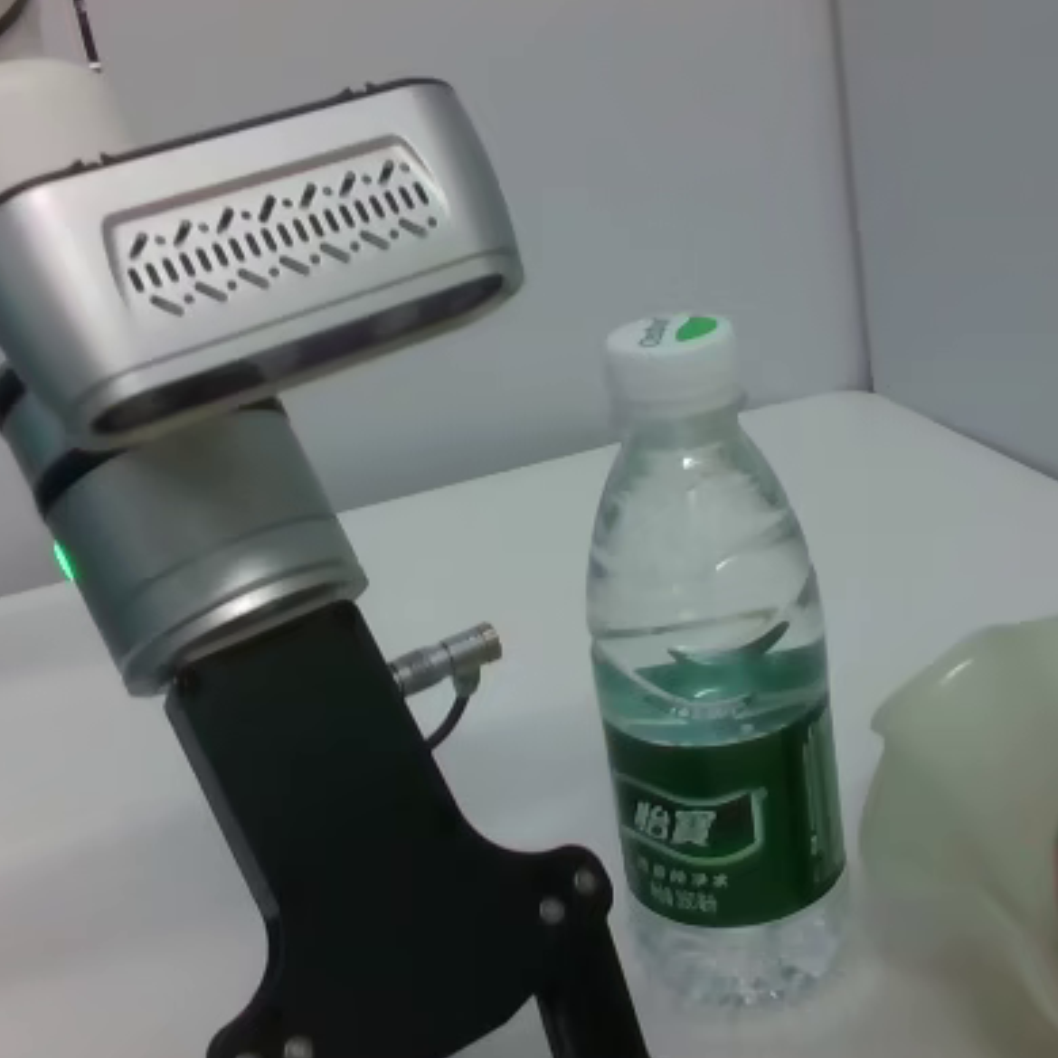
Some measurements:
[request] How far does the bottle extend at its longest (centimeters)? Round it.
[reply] It's 18 cm long.
